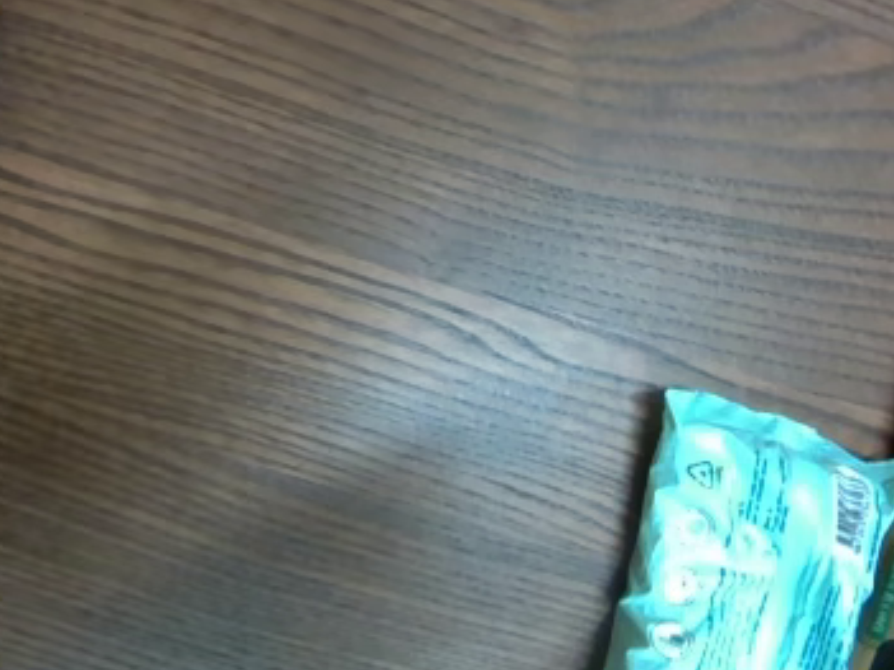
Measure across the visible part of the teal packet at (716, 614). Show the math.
Real size ≈ 6.8 cm
Endpoints: (628, 594), (851, 645)
Size in pixels = √((851 - 628)² + (645 - 594)²) = 229 px
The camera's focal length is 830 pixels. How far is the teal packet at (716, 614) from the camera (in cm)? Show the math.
Distance from the camera = focal length × real size / size in pixels = 830 × 6.8 / 229 = 24.6 cm
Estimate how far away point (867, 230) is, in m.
0.279
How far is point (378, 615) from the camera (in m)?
0.265
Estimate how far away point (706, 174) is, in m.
0.273
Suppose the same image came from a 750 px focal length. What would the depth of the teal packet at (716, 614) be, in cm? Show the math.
Distance from the camera = focal length × real size / size in pixels = 750 × 6.8 / 229 = 22.3 cm
